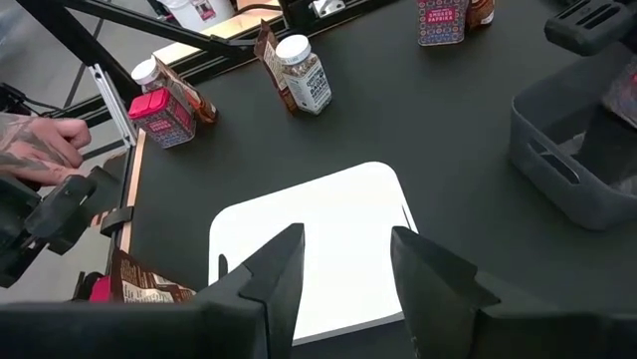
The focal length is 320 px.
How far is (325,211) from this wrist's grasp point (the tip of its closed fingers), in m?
0.200

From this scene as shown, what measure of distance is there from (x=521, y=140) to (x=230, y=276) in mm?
348

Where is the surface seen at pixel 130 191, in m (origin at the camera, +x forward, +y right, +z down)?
(0.522, -0.309, 0.018)

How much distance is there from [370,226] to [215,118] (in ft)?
1.245

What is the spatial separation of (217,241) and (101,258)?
5.430 ft

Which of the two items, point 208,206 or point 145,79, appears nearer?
point 208,206

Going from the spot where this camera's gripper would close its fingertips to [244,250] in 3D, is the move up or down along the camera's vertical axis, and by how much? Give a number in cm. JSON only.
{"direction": "down", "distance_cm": 5.1}

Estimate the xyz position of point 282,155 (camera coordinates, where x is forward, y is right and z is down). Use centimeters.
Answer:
(46.7, -5.5, -3.7)

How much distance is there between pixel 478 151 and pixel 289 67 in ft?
0.848

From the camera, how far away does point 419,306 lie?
0.083 metres

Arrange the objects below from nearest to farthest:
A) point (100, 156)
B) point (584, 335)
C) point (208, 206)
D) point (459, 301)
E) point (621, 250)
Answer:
point (584, 335)
point (459, 301)
point (621, 250)
point (208, 206)
point (100, 156)

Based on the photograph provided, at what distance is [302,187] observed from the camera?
1.063 ft

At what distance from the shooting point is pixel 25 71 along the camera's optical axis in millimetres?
3149

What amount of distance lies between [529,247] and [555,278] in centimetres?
3.4

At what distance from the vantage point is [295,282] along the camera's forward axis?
0.083 m

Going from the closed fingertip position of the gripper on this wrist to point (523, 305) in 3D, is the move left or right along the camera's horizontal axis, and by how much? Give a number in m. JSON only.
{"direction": "right", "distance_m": 0.027}

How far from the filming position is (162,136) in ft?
1.734

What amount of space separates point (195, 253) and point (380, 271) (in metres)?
0.263

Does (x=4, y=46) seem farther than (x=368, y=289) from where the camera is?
Yes

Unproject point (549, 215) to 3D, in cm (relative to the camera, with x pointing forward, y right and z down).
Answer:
(32.1, 23.1, 3.5)

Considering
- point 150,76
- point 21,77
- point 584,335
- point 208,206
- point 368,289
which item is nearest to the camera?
point 584,335

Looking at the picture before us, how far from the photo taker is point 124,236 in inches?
18.64

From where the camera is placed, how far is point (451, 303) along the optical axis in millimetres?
67

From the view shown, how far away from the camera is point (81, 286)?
1.295ft

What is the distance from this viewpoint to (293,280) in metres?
0.081

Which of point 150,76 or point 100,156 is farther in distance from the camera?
point 100,156

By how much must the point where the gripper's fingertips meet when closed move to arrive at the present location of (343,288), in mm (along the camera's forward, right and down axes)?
(165, 10, 73)
